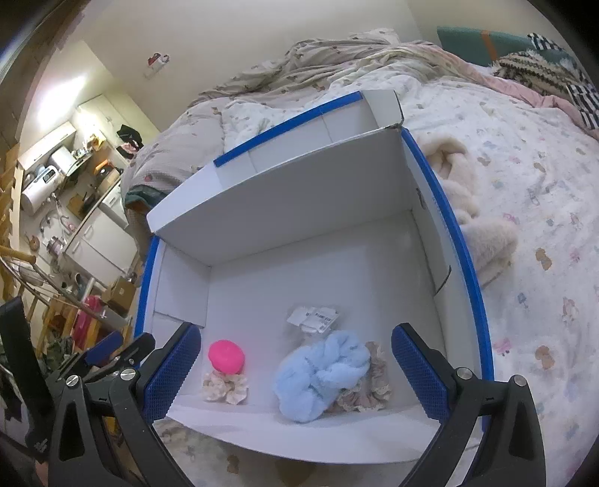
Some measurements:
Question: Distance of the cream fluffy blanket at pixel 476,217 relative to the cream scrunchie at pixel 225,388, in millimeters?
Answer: Estimated: 354 millimeters.

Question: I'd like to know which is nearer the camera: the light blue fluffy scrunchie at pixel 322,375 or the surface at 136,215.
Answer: the light blue fluffy scrunchie at pixel 322,375

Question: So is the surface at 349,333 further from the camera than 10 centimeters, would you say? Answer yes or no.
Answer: yes

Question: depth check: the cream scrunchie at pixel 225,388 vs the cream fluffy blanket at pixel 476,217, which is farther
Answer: Looks like the cream scrunchie.

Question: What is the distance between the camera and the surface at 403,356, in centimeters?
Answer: Estimated at 9.1 centimeters.

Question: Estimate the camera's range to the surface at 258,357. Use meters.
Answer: Its depth is about 0.270 meters.

